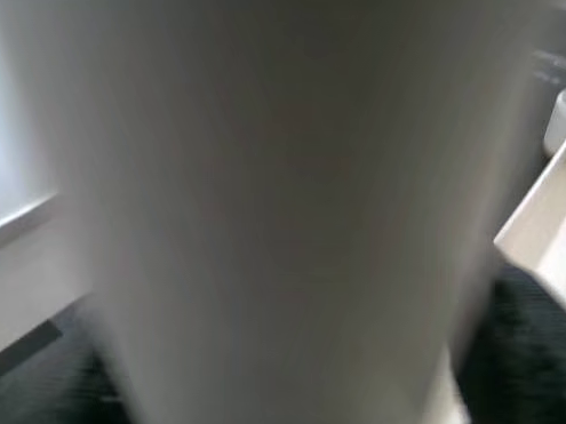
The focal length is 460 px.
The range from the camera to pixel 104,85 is four centimetres.
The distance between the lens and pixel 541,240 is twenty-four centimetres.
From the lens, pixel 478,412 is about seven centimetres away.
